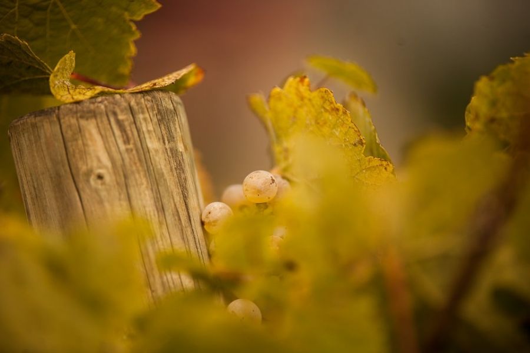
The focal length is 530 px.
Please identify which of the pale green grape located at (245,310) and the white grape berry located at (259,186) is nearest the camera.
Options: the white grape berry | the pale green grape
the pale green grape
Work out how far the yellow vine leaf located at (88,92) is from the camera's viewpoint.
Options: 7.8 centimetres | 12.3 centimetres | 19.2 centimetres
19.2 centimetres
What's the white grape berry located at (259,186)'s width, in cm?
1.3 centimetres
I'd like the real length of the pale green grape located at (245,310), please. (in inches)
0.5 inches
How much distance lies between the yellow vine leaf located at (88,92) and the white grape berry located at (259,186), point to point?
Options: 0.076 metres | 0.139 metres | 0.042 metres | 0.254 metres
0.076 metres
